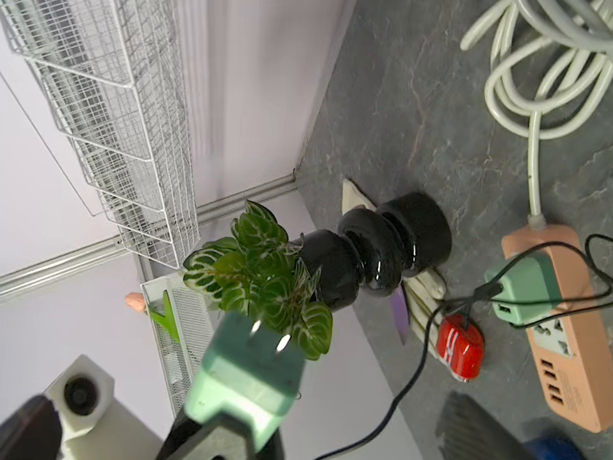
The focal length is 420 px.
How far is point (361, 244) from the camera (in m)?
0.492
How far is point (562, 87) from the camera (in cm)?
30.7
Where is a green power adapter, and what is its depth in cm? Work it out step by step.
Pixel: (528, 282)
Endpoints: (514, 266), (536, 319)
Apparent span = sqrt((536 - 514)**2 + (319 - 266)**2) = 57 px
Physical span ~ 4.3 cm
Distance = focal length * physical span / apparent span = 420 * 4.3 / 57 = 31.7 cm
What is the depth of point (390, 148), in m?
0.560
